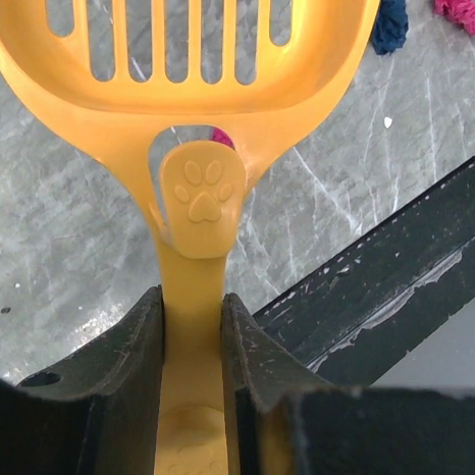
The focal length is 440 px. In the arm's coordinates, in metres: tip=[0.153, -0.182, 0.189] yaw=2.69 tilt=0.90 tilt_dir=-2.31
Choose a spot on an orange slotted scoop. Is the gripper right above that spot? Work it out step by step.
Orange slotted scoop: at (109, 116)
Where the gripper would land: (123, 260)
Gap right in the picture ≈ -0.031 m
Gap up in the picture ≈ 0.053 m
Picture right, in the arm's axes = (cos(yaw), sin(yaw)) = (cos(2.69), sin(2.69)) = (-0.900, 0.436)
Picture up, in the arm's axes = (-sin(yaw), cos(yaw)) = (-0.436, -0.900)
Move = gap right * picture right + gap up * picture up = -0.031 * (-0.900, 0.436) + 0.053 * (-0.436, -0.900) = (0.005, -0.061) m
Target = tip + move = (0.153, -0.182) + (0.005, -0.061) = (0.158, -0.243) m
Distance to move = sqrt(0.005^2 + (-0.061)^2) = 0.061 m
Lined up (within 0.02 m)? 0.061 >= 0.02, so no
